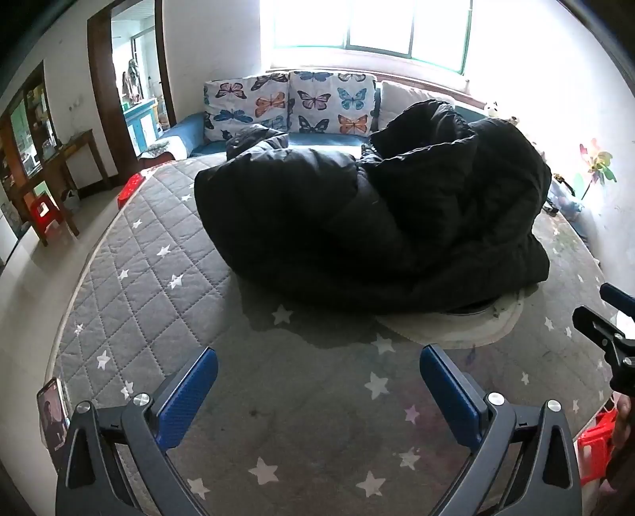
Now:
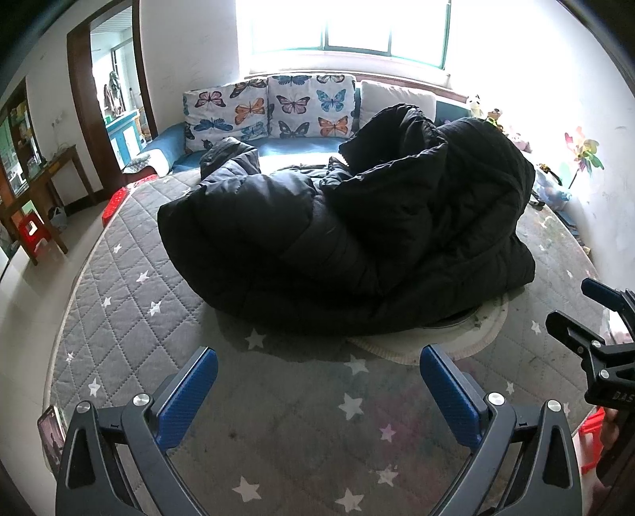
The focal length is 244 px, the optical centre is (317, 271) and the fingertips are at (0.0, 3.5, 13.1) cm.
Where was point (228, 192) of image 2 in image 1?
[274, 159]
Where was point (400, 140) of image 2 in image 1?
[431, 132]
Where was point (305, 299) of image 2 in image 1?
[341, 273]
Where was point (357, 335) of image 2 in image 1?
[388, 314]
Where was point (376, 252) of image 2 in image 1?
[412, 231]
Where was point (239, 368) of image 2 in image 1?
[264, 344]
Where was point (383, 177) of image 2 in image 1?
[422, 159]
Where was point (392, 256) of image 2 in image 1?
[429, 235]
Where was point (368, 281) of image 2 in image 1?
[406, 257]
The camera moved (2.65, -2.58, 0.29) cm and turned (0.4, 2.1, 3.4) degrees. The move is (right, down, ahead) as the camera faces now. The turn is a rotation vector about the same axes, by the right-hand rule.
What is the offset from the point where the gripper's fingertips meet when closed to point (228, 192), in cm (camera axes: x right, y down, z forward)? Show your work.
Same point in image 1: (274, 159)
Lens distortion: too large to triangulate
Depth ≈ 18.6 cm
Right of the camera ≈ -7.5 cm
Down from the camera ≈ -6.6 cm
From the fingertips = (right, down, depth) - fingertips = (-7.5, -6.6, 18.6) - (0.0, 3.5, 13.1) = (-7.5, -10.1, 5.5) cm
If I closed now, would that point be between the fingertips? no
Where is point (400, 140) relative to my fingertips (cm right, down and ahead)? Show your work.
Same point in image 1: (431, 132)
Lens distortion: too large to triangulate
Depth ≈ 25.0 cm
Right of the camera ≈ 10.0 cm
Down from the camera ≈ -15.7 cm
From the fingertips = (right, down, depth) - fingertips = (10.0, -15.7, 25.0) - (0.0, 3.5, 13.1) = (10.0, -19.2, 11.9) cm
If I closed now, would that point be between the fingertips? no
